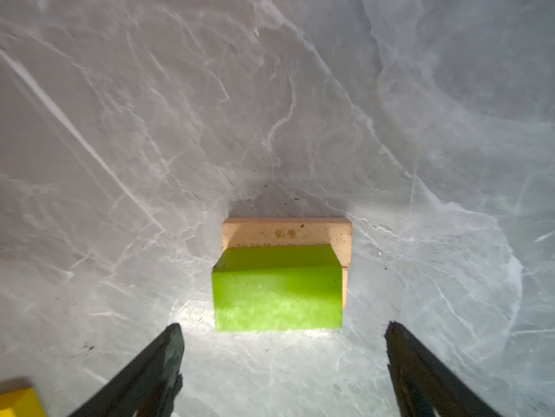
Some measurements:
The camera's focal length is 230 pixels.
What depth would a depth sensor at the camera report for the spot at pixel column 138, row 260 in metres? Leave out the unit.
0.156
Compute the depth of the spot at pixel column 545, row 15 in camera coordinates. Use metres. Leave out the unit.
0.122
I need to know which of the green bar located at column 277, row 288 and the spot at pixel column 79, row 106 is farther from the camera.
spot at pixel column 79, row 106
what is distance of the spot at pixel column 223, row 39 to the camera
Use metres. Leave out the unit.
0.131
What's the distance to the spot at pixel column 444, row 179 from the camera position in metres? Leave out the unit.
0.140
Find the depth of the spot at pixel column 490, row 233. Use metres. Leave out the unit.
0.145
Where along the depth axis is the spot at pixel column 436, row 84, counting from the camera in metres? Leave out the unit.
0.131
